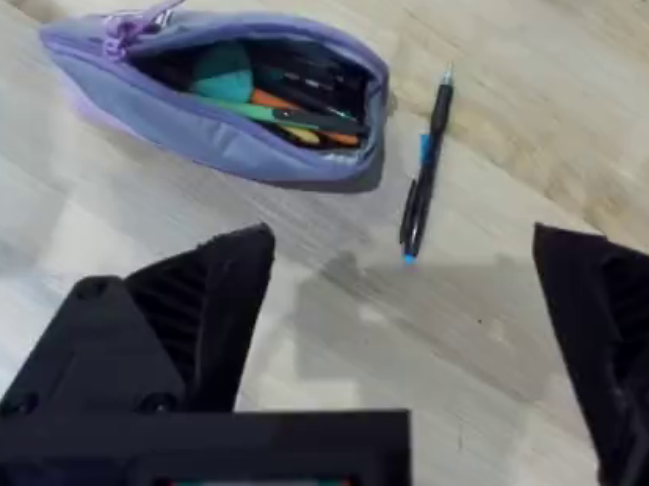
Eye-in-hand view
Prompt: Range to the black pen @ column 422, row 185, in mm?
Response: About 409 mm.

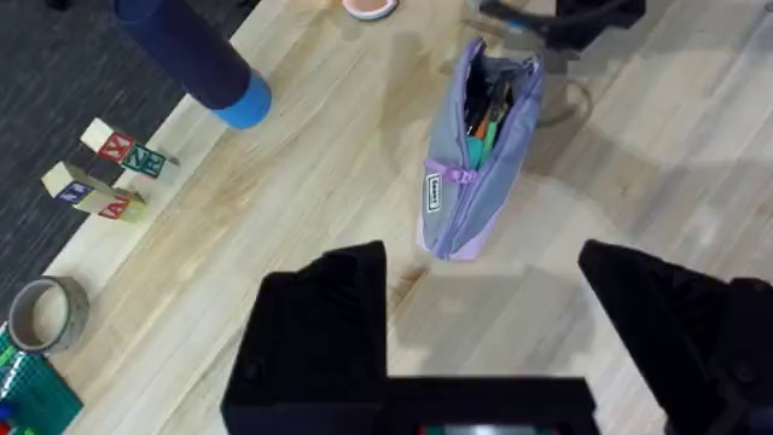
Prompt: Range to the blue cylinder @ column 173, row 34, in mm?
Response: About 414 mm.

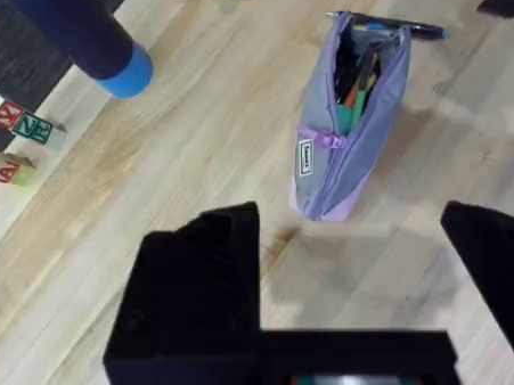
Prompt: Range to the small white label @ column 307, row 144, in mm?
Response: About 447 mm.

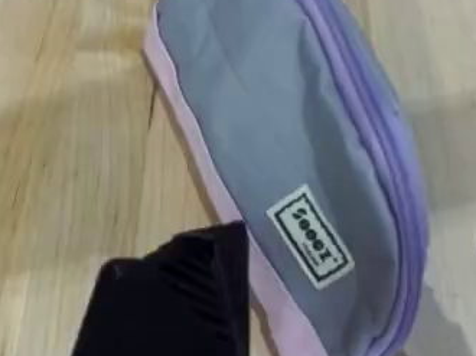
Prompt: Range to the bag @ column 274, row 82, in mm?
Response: About 208 mm.

